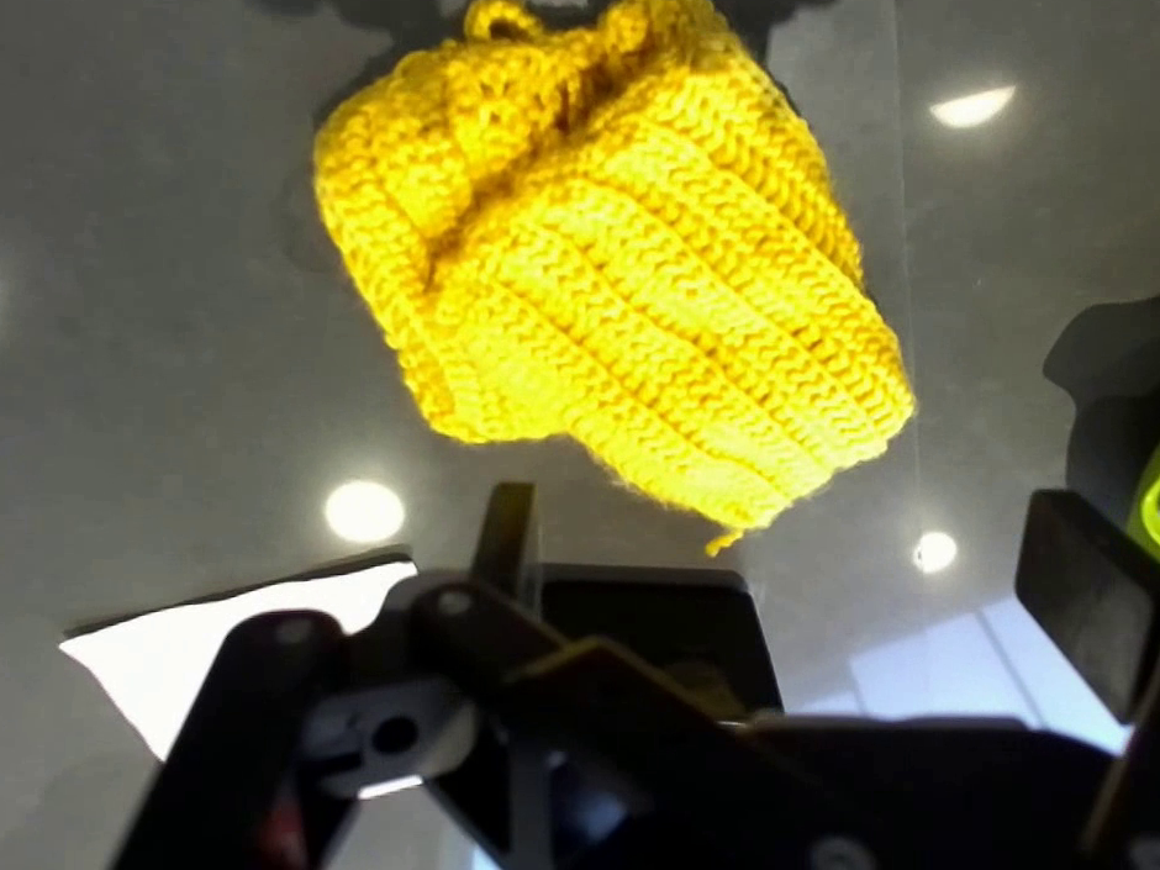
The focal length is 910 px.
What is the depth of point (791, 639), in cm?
43.8
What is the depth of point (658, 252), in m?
0.27
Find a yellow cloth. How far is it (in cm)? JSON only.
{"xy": [586, 223], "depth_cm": 26.4}
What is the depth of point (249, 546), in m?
0.39
